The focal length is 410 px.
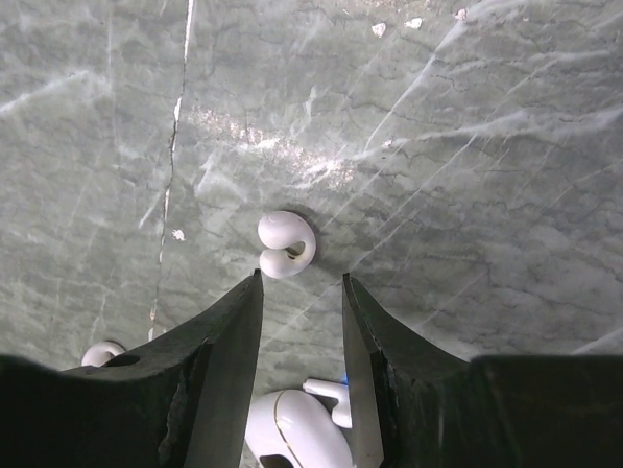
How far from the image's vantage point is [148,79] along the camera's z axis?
0.542 feet

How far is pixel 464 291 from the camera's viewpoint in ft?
0.49

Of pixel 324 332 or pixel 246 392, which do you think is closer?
pixel 246 392

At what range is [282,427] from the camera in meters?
0.18

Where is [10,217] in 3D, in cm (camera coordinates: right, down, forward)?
(-17.1, -0.9, 23.3)

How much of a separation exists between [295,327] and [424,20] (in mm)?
130

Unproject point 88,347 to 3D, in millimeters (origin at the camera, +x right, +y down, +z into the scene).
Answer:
(-138, 70, 252)

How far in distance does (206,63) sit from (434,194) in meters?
0.10

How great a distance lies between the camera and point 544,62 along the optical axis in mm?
115

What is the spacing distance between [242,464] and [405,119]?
213mm

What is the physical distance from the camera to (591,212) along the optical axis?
124 mm

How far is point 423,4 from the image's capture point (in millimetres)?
121

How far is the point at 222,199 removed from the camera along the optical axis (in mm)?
173

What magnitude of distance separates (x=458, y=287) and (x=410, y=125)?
0.06 m

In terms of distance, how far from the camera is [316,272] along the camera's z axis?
0.17m

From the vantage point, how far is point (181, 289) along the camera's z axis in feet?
0.67

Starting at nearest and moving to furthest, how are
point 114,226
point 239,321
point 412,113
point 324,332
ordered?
1. point 239,321
2. point 412,113
3. point 324,332
4. point 114,226

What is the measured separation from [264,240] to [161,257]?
0.222 feet

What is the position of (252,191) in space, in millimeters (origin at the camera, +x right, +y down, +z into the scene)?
(-24, -17, 167)

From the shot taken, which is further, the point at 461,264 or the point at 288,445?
the point at 288,445

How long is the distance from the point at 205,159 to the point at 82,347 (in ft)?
0.54

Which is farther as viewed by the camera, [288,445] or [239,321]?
[288,445]

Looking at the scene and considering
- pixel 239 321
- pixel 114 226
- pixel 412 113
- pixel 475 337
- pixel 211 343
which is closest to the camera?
pixel 211 343
